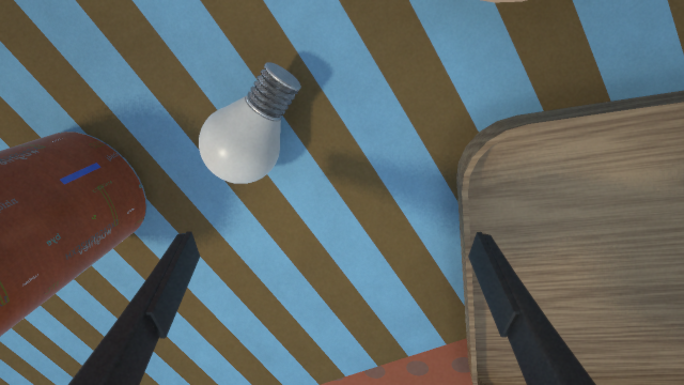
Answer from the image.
> Find the distance between the bulb at column 249, row 128 and the camera. Use meters.
Depth: 0.137 m.
> the depth at point column 370, row 148? Use meters.
Its depth is about 0.164 m.
> How far back from the lens is point column 603, row 118? Use meters.
That's 0.129 m.
